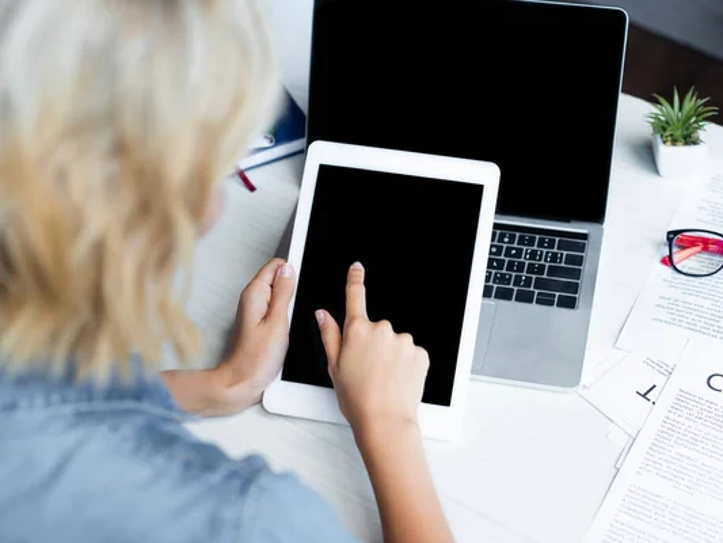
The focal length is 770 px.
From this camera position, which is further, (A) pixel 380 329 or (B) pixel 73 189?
(A) pixel 380 329

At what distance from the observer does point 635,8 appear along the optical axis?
87.4 inches

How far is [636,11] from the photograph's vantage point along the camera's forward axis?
222cm

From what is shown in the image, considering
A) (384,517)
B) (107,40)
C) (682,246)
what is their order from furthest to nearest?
(682,246) → (384,517) → (107,40)

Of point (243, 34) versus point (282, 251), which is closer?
point (243, 34)

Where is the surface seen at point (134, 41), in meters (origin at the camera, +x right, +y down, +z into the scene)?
(-0.13, -0.13, 0.45)

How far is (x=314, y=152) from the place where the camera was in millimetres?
852

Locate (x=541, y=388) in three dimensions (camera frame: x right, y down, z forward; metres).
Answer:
(0.19, 0.12, 0.79)

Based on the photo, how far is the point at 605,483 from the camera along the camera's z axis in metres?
0.73

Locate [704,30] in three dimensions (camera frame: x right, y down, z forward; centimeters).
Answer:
(97, -68, 217)

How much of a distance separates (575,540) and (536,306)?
0.24 metres

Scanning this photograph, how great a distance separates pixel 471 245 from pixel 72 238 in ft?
1.45

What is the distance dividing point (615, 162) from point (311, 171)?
0.40 meters

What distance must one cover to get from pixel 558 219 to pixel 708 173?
0.73ft

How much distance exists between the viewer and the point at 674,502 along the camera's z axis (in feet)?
2.31

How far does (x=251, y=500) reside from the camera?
0.54 m

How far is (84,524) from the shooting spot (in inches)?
20.3

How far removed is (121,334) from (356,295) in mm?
311

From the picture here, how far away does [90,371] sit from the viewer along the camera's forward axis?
53 centimetres

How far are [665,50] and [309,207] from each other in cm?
168

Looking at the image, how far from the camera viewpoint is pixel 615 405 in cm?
78

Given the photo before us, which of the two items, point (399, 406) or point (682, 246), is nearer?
point (399, 406)

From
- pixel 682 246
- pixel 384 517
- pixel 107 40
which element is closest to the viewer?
pixel 107 40
